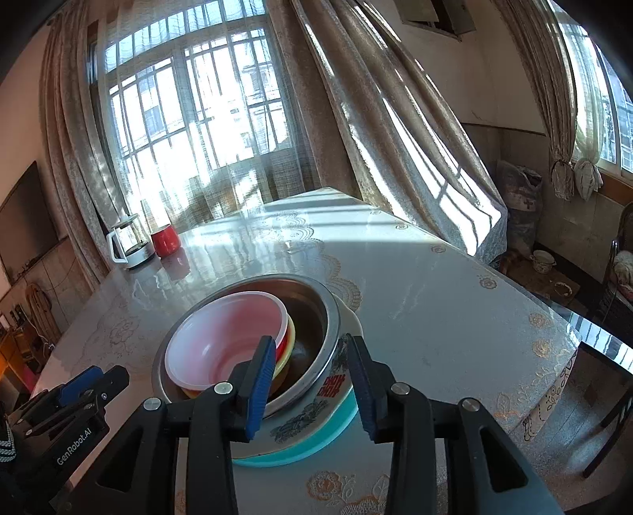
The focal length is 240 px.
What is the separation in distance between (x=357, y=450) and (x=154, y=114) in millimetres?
1576

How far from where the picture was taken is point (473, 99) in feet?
3.878

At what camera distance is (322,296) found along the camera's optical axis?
0.206 meters

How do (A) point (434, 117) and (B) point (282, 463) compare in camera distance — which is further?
(A) point (434, 117)

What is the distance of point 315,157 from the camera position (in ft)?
3.319

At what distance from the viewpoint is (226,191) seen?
1107 millimetres

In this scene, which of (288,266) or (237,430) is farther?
(288,266)

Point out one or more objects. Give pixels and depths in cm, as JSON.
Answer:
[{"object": "white bowl", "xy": [222, 341], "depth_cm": 22.9}, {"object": "steel basin", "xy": [328, 317], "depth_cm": 18.4}]

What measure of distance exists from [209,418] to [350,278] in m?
0.324

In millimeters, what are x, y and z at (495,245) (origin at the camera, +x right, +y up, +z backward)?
(1113, 187, -1157)

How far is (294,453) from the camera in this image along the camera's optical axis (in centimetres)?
13.9

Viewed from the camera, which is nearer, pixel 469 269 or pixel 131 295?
pixel 469 269

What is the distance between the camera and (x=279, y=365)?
0.545ft

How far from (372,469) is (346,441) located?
34 millimetres

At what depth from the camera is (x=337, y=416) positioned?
5.87 inches

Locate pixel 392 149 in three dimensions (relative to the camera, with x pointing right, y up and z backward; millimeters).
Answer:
(338, 526, -873)

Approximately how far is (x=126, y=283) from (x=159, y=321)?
0.353m

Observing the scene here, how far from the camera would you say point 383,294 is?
1.050ft
